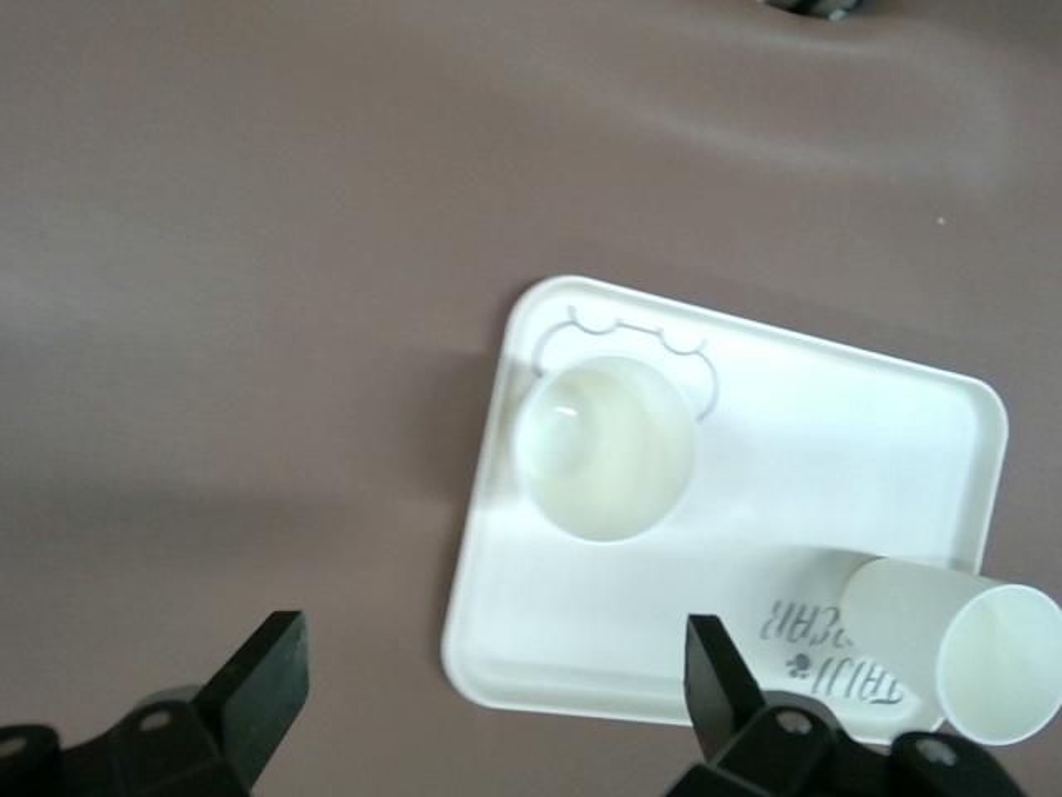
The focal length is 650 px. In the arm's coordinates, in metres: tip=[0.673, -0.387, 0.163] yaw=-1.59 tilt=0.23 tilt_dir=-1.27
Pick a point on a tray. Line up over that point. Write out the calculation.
Tray: pixel (842, 455)
Going straight down, the gripper lands at: (447, 526)
Offset right in the image ≈ 0.225 m
Offset up in the image ≈ 0.026 m
Image right, in the arm's axes = (cos(yaw), sin(yaw)) = (cos(-1.59), sin(-1.59)) = (-0.019, -1.000)
Image up, in the arm's axes = (-sin(yaw), cos(yaw)) = (1.000, -0.019)
Move = offset right * image right + offset up * image up = 0.225 * (-0.019, -1.000) + 0.026 * (1.000, -0.019) = (0.022, -0.225) m
New position = tip + move = (0.673, -0.387) + (0.022, -0.225) = (0.695, -0.612) m
Distance to move = sqrt(0.022^2 + (-0.225)^2) = 0.226 m
Lined up already (within 0.02 m)? 0.226 >= 0.02, so no
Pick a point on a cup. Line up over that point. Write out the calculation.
Cup: pixel (971, 640)
Going straight down, the gripper lands at: (447, 526)
Offset right in the image ≈ 0.263 m
Offset up in the image ≈ -0.066 m
Image right, in the arm's axes = (cos(yaw), sin(yaw)) = (cos(-1.59), sin(-1.59)) = (-0.019, -1.000)
Image up, in the arm's axes = (-sin(yaw), cos(yaw)) = (1.000, -0.019)
Move = offset right * image right + offset up * image up = 0.263 * (-0.019, -1.000) + (-0.066) * (1.000, -0.019) = (-0.071, -0.262) m
New position = tip + move = (0.673, -0.387) + (-0.071, -0.262) = (0.602, -0.649) m
Distance to move = sqrt((-0.071)^2 + (-0.262)^2) = 0.271 m
Lined up already (within 0.02 m)? 0.271 >= 0.02, so no
